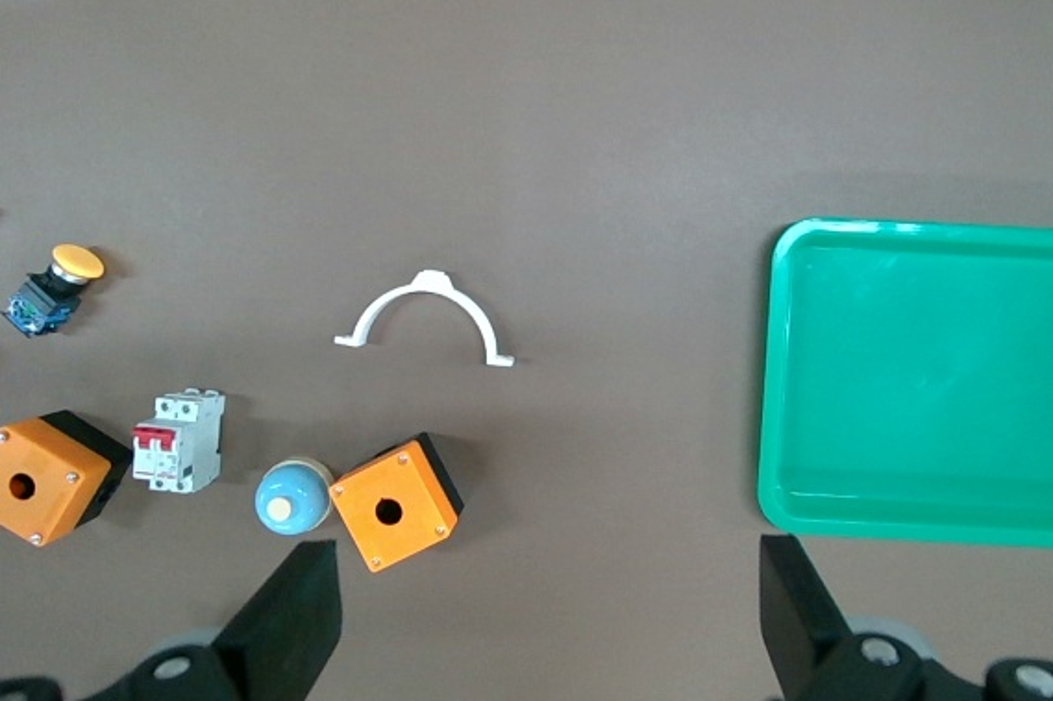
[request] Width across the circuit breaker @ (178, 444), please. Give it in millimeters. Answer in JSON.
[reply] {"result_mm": 66}
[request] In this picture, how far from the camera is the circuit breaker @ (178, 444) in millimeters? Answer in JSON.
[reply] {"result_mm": 561}
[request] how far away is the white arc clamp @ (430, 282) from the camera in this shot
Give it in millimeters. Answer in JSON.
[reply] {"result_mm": 603}
